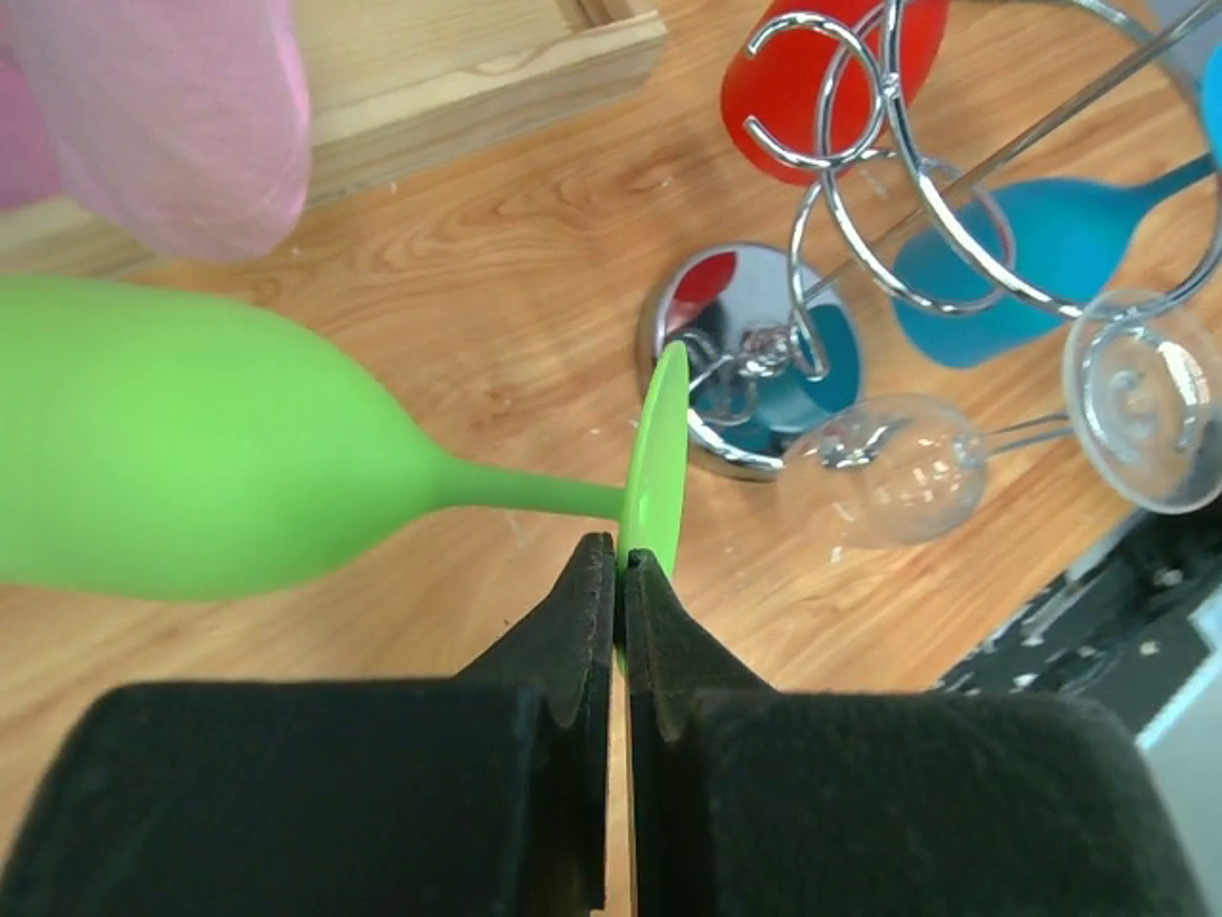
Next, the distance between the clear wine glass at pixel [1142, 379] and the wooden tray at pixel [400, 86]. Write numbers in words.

Thirty-four centimetres

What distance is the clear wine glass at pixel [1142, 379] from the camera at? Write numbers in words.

Twenty-three centimetres

